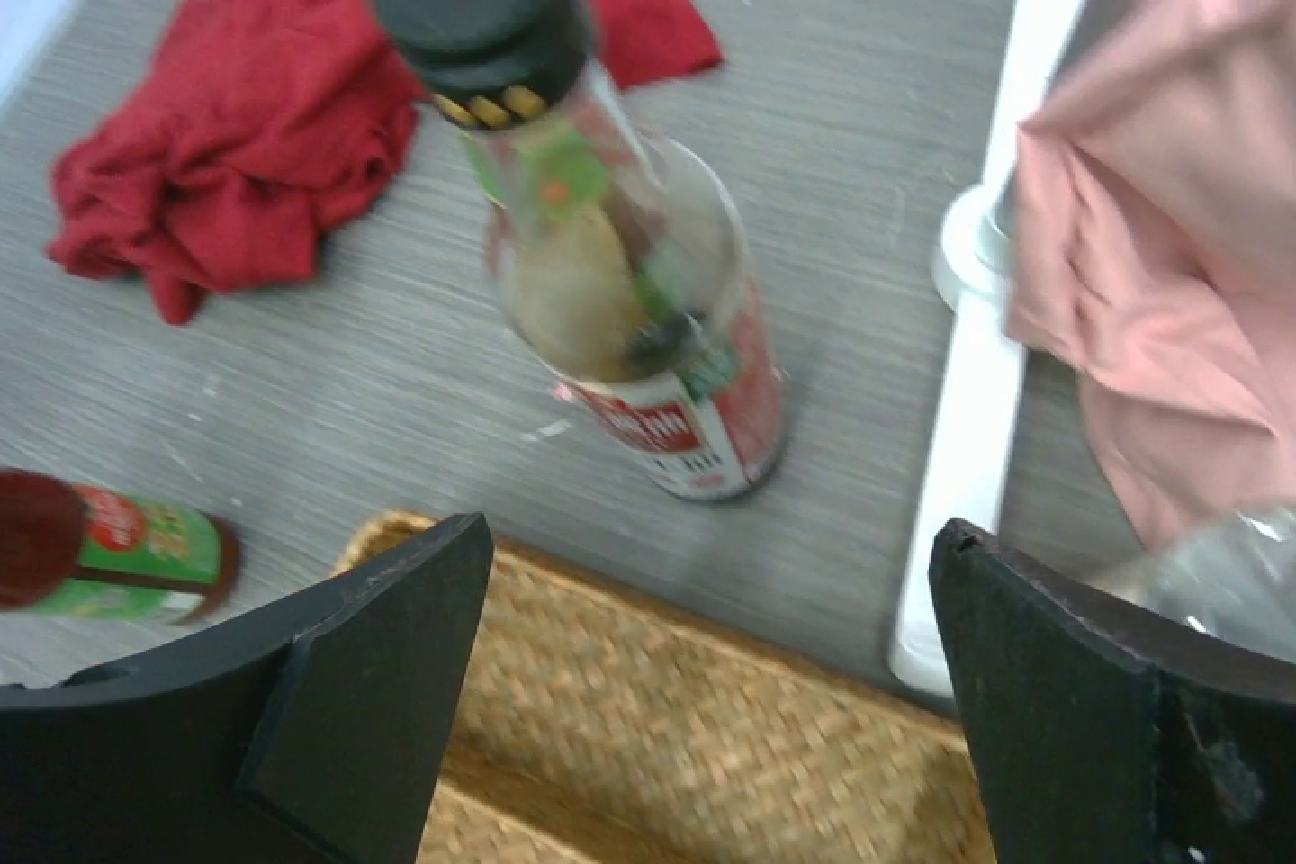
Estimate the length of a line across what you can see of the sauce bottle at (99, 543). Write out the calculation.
Real size ~ 5.0 cm
Opposite edges: (95, 616), (103, 490)
Size in the image = sqrt((103 - 95)**2 + (616 - 490)**2) = 126 px
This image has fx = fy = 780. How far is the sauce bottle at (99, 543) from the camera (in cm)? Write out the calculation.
Distance = focal length * real size / size in the image = 780 * 5.0 / 126 = 31.0 cm
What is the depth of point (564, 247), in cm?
16.4
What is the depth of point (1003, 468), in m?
0.307
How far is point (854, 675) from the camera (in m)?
0.310
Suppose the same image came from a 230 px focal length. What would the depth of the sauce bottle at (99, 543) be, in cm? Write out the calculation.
Distance = focal length * real size / size in the image = 230 * 5.0 / 126 = 9.1 cm
